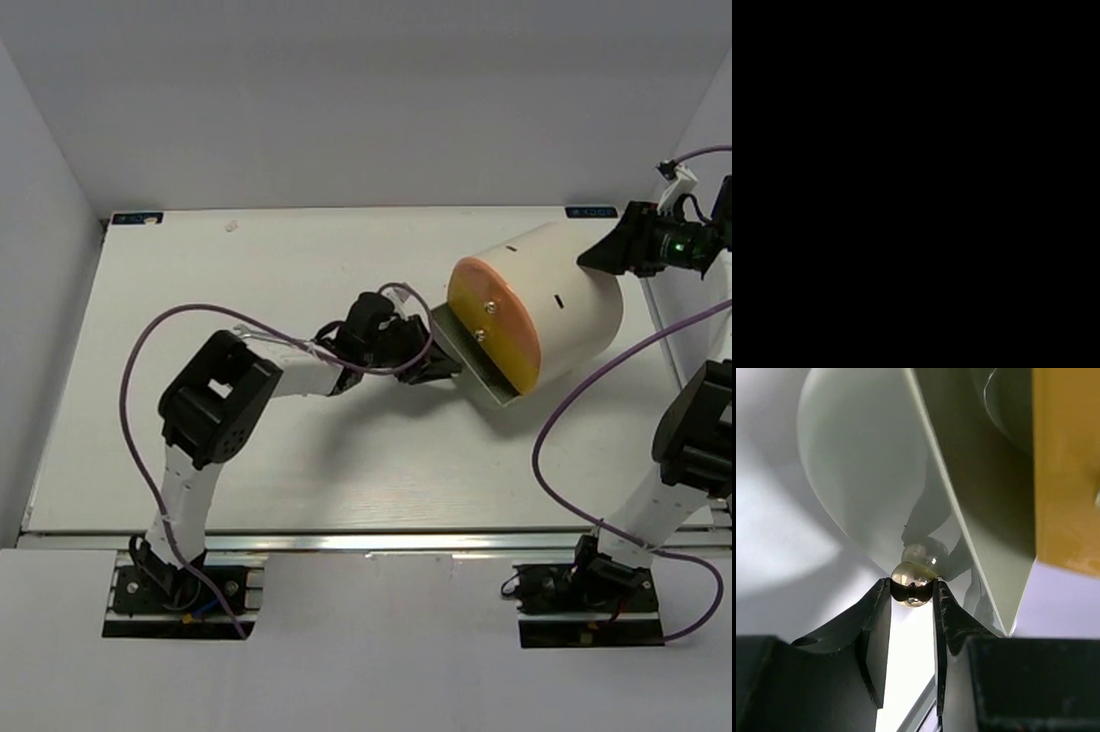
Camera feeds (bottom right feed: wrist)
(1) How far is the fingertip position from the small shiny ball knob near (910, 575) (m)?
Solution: 0.010 m
